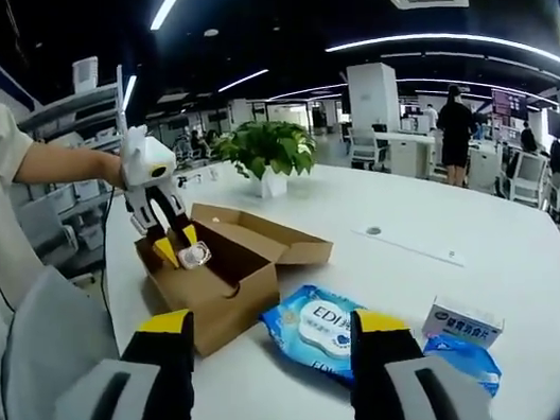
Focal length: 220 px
the surface at (425, 352)–the surface at (370, 136) distance (inches) ... 131.8
front-most of the surface at (273, 191), the surface at (342, 354) ... surface at (342, 354)
depth offset the surface at (370, 136) relative to the surface at (123, 314) (inches) ... 106.6
nearer to lens (the surface at (329, 86) / the surface at (379, 147)) ... surface at (379, 147)
the surface at (425, 352) z-depth (inches) ... 6.5
the surface at (273, 191) to the surface at (123, 314) straight line (inches) ... 25.9
